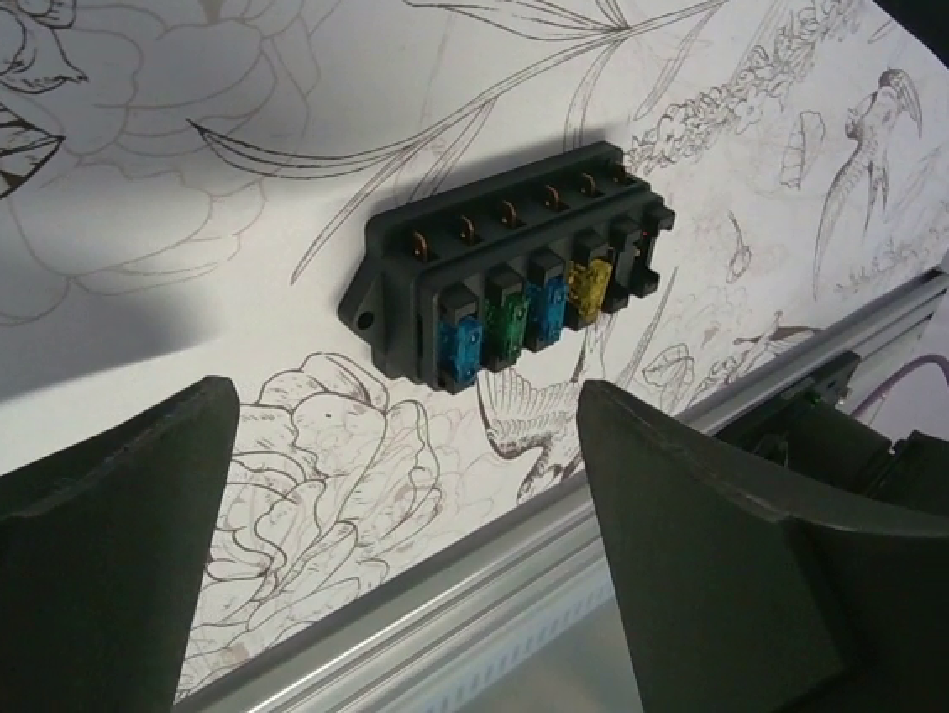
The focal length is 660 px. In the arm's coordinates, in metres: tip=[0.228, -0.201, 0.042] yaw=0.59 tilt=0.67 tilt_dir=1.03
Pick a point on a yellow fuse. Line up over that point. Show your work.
Yellow fuse: at (588, 283)
Spot straight below the gripper: (303, 312)
Error right in the image ≈ 0.073 m
Error up in the image ≈ -0.001 m
Image right, in the arm's axes = (cos(yaw), sin(yaw)) = (cos(0.59), sin(0.59)) = (0.831, 0.556)
Image up, in the arm's axes = (-sin(yaw), cos(yaw)) = (-0.556, 0.831)
Move = error right × image right + error up × image up = 0.073 × (0.831, 0.556) + (-0.001) × (-0.556, 0.831) = (0.061, 0.040) m
Target = tip + move = (0.228, -0.201) + (0.061, 0.040) = (0.289, -0.161) m
Length of the move = √(0.061² + 0.040²) = 0.073 m
Lined up already (within 0.02 m)? 0.073 ≥ 0.02, so no
